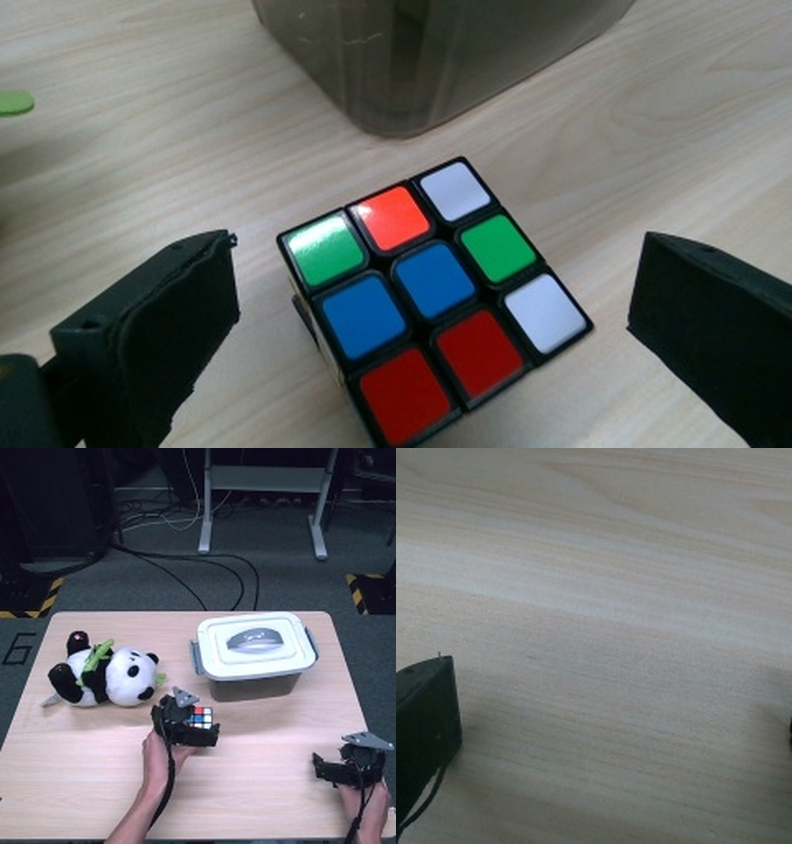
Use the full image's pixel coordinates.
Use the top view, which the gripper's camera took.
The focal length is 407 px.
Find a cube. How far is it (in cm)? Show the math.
Pixel: (436, 303)
Opposite edges: (372, 194), (492, 399)
Span in pixels = sqrt((492 - 372)^2 + (399 - 194)^2) = 238 px
Physical span ≈ 5.5 cm
Depth = focal length * physical span / span in pixels = 407 * 5.5 / 238 = 9.4 cm
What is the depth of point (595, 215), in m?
0.179
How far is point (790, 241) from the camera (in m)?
0.182
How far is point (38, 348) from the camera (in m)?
0.133
